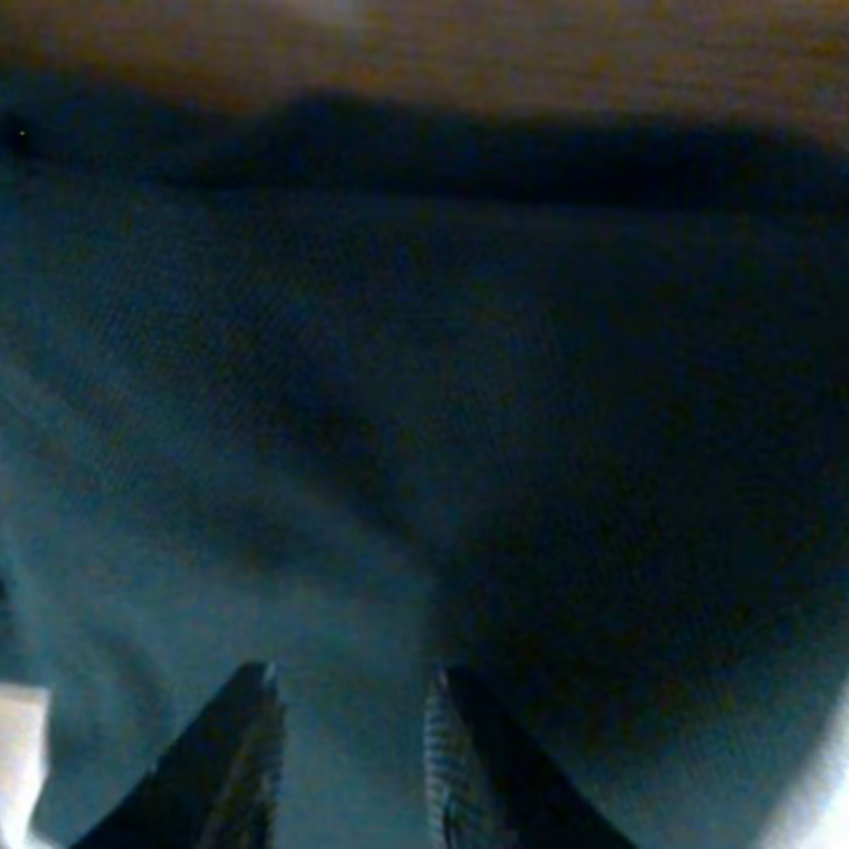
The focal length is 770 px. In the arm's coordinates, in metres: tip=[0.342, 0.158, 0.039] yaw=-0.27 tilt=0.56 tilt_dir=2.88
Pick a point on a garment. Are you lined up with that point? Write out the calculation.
Garment: at (350, 390)
Going straight down, the gripper lands at: (444, 593)
Error right in the image ≈ -0.016 m
Error up in the image ≈ 0.029 m
Image right, in the arm's axes = (cos(yaw), sin(yaw)) = (cos(-0.27), sin(-0.27)) = (0.964, -0.267)
Image up, in the arm's axes = (-sin(yaw), cos(yaw)) = (0.267, 0.964)
Move = error right · image right + error up · image up = -0.016 · (0.964, -0.267) + 0.029 · (0.267, 0.964) = (-0.008, 0.032) m
Goal = tip + move = (0.342, 0.158) + (-0.008, 0.032) = (0.334, 0.190) m
Distance to move = √((-0.008)² + 0.032²) = 0.033 m
Lined up (within 0.02 m)? 0.033 ≥ 0.02, so no
